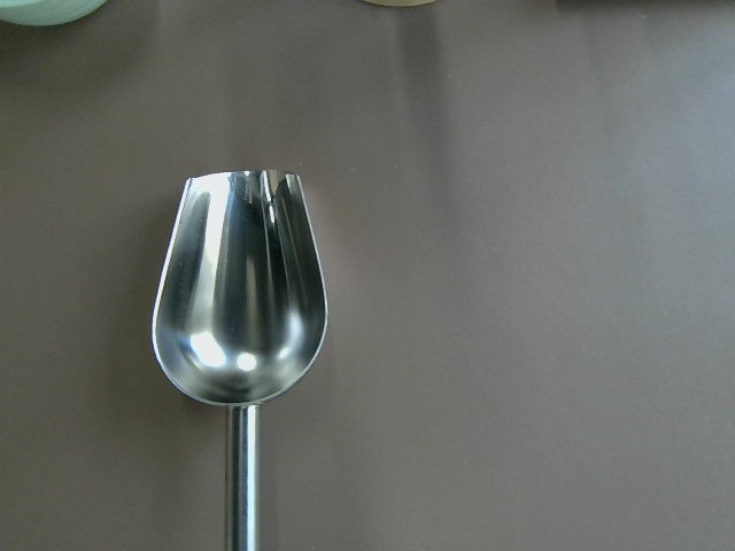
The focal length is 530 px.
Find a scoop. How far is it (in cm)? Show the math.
Position in the image: (241, 299)
Edges: (153, 337), (306, 372)
Apparent size = √((306 − 153)² + (372 − 337)²) = 157 px
Actual size ≈ 8.7 cm
Distance = focal length × actual size ÷ apparent size = 530 × 8.7 ÷ 157 = 29.4 cm
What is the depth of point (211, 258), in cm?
32.0
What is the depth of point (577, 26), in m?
0.350
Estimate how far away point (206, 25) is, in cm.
35.4
